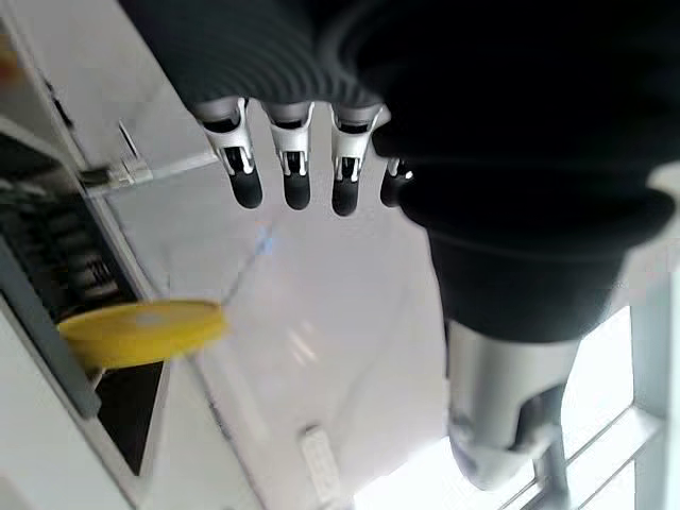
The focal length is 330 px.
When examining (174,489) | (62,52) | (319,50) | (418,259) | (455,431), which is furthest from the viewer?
(418,259)

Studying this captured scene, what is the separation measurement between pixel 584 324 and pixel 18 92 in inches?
28.89

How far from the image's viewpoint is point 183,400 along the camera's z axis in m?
0.567

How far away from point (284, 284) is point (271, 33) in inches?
30.19

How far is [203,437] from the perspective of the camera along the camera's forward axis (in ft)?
1.954

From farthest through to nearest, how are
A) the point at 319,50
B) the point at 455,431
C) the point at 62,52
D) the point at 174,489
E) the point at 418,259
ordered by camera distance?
the point at 418,259 > the point at 62,52 > the point at 174,489 > the point at 455,431 > the point at 319,50

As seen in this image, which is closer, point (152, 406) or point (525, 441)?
point (525, 441)

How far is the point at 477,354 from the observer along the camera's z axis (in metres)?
0.075

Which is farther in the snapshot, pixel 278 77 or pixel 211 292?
pixel 211 292

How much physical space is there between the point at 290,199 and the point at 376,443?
1.002m

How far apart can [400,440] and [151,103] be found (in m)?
1.092

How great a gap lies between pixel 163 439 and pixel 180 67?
432mm

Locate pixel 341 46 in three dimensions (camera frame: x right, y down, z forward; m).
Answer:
(-0.001, -0.042, 0.061)

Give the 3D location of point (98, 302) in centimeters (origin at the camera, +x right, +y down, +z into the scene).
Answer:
(-38.5, 4.8, 52.2)

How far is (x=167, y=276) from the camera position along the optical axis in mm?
706

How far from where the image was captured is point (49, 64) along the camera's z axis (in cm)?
58.0

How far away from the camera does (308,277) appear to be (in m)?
0.837

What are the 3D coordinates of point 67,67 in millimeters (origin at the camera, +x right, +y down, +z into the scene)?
(-495, -366, 592)

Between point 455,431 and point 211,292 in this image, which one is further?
point 211,292

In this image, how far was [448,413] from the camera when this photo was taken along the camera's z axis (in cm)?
9.2

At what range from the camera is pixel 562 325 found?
0.216 feet

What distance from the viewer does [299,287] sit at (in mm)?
831

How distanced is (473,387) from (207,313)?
0.395 metres
